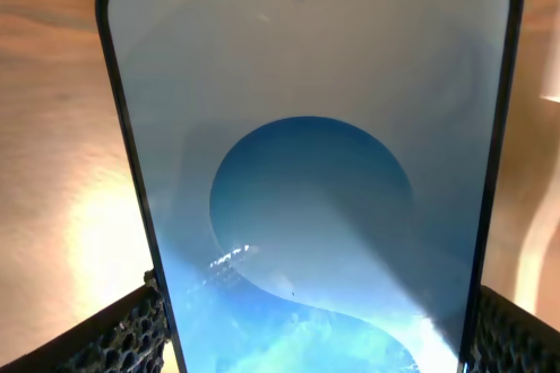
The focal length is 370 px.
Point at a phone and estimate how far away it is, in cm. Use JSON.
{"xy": [311, 83], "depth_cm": 7.3}
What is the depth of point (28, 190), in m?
0.181
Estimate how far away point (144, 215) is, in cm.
8.4
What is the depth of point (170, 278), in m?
0.088
